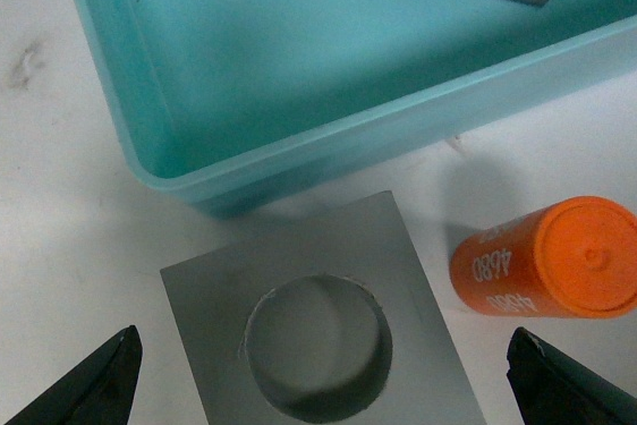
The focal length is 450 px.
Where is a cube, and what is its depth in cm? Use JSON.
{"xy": [320, 350], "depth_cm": 16.6}
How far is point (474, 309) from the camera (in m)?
0.224
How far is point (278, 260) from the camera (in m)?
0.159
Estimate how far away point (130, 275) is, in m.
0.237
